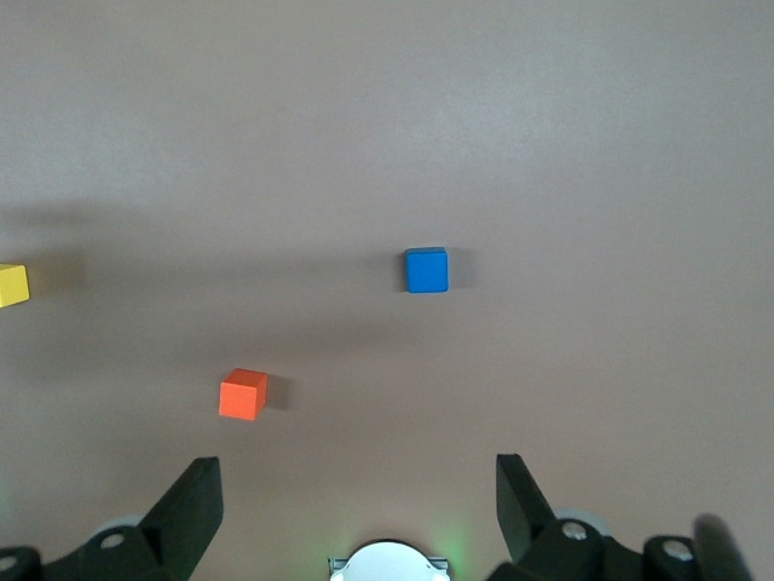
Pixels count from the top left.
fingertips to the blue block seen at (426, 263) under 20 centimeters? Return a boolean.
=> false
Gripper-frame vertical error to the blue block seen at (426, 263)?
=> 4.7 centimeters up
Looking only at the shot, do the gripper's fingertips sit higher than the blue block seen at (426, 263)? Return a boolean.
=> false
